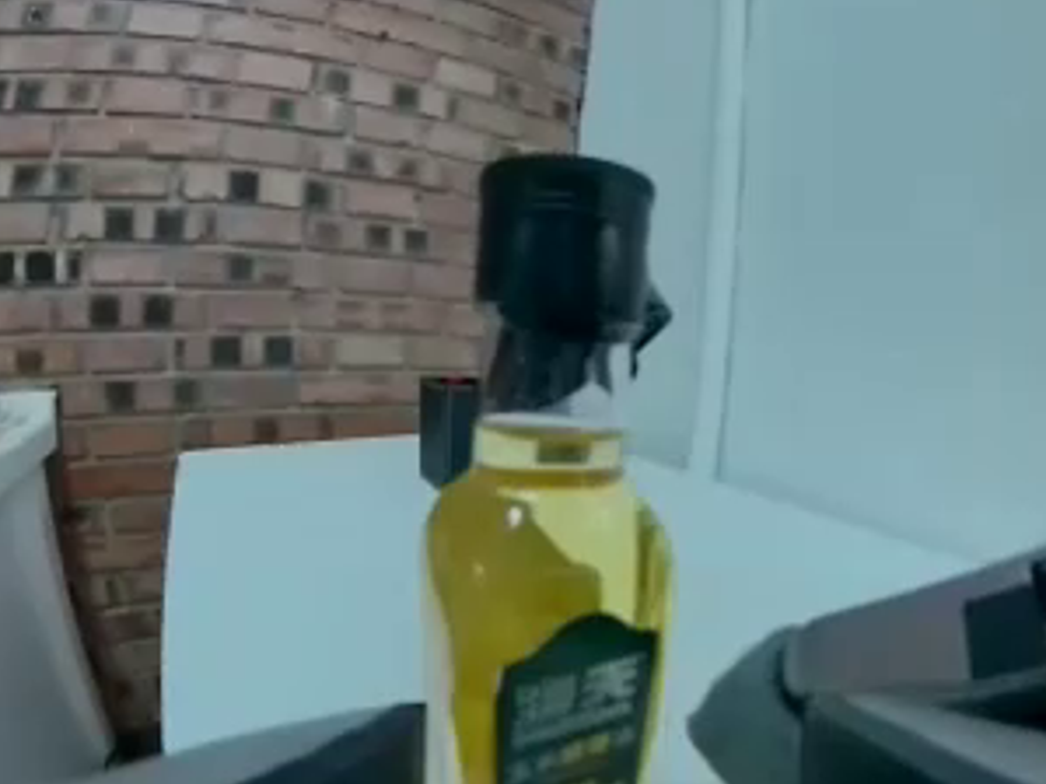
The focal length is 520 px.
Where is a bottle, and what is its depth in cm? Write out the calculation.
Position in the image: (547, 558)
Opposite edges: (428, 568), (669, 568)
Size in the image = 669 - 428 = 241 px
Real size: about 4.4 cm
Distance from the camera = focal length * real size / size in the image = 520 * 4.4 / 241 = 9.5 cm
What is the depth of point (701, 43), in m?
0.657
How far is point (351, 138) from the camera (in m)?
0.680
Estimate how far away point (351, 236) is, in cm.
72.2
